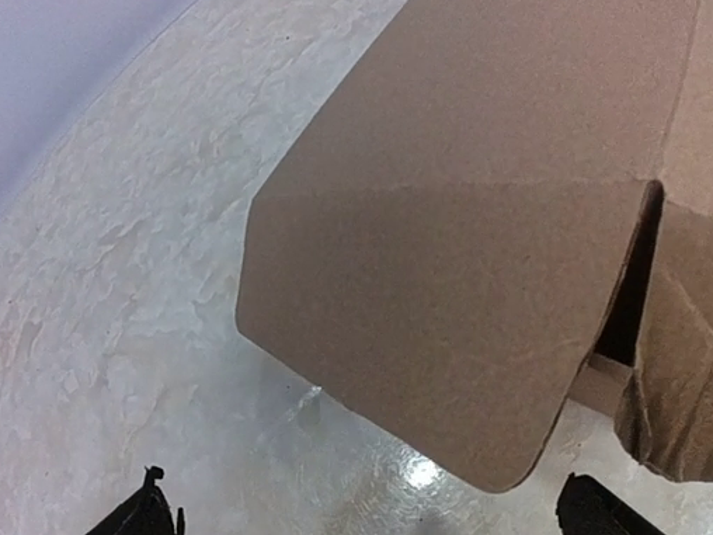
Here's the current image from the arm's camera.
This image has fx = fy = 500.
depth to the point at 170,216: 32.9cm.
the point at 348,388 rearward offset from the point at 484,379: 3.7cm.
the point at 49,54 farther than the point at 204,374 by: 16.1cm.
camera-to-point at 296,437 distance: 23.1cm.
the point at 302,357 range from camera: 15.3cm.
